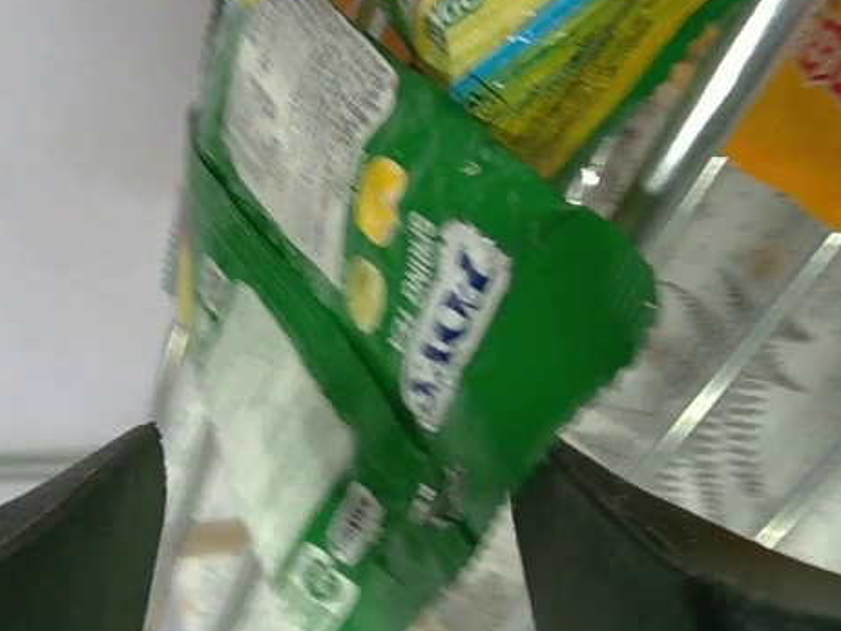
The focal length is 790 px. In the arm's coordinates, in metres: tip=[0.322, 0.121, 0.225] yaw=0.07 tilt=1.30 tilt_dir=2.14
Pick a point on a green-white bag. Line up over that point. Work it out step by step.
Green-white bag: pixel (380, 301)
Going straight down, the gripper lands at: (390, 443)
Gap right in the picture ≈ 0.005 m
Gap up in the picture ≈ 0.027 m
Picture right, in the arm's axes = (cos(yaw), sin(yaw)) = (cos(0.07), sin(0.07)) = (0.998, 0.070)
Picture up, in the arm's axes = (-sin(yaw), cos(yaw)) = (-0.070, 0.998)
Move = gap right × picture right + gap up × picture up = 0.005 × (0.998, 0.070) + 0.027 × (-0.070, 0.998) = (0.003, 0.027) m
Target = tip + move = (0.322, 0.121) + (0.003, 0.027) = (0.325, 0.148) m
Distance to move = √(0.003² + 0.027²) = 0.027 m
Lined up before the move (within 0.02 m)? 0.027 ≥ 0.02, so no
